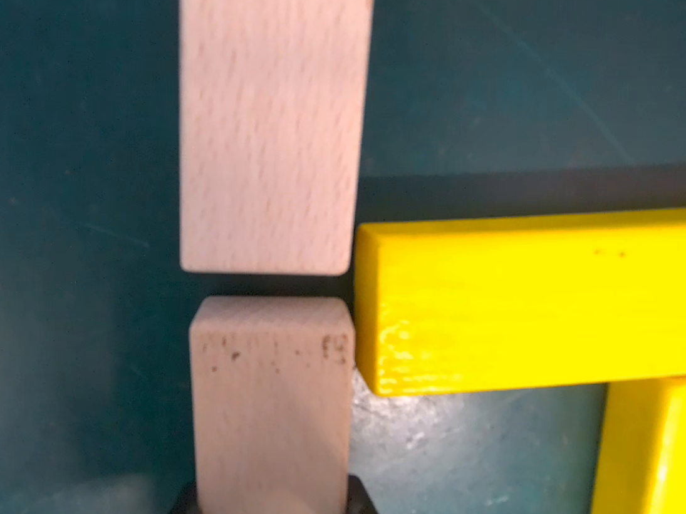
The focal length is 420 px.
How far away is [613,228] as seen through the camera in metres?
0.086

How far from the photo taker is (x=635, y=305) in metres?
0.091

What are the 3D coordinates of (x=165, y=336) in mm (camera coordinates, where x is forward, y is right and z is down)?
(83, -37, 15)

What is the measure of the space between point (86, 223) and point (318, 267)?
0.045 m

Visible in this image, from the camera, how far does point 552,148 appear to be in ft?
0.296

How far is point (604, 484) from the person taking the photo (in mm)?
117

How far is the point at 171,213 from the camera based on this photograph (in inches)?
3.00

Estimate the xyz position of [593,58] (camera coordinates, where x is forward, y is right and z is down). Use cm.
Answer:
(8.6, 4.6, -3.5)

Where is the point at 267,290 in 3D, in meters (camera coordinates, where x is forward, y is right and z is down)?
(0.086, -0.016, 0.006)

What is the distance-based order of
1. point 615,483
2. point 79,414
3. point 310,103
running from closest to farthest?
point 310,103 → point 79,414 → point 615,483

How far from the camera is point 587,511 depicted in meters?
0.123

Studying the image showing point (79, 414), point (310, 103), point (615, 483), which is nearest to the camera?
point (310, 103)

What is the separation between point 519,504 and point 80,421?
10.6 centimetres

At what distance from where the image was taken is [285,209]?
6.6cm

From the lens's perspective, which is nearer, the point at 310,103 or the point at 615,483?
the point at 310,103

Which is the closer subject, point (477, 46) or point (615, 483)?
point (477, 46)

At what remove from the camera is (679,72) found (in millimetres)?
91

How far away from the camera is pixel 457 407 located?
0.345ft

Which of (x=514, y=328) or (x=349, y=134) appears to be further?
(x=514, y=328)

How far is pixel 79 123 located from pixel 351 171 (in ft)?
0.162

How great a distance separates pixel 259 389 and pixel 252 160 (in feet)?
0.123

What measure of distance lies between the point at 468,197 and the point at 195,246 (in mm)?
55

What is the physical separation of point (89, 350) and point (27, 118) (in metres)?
0.044
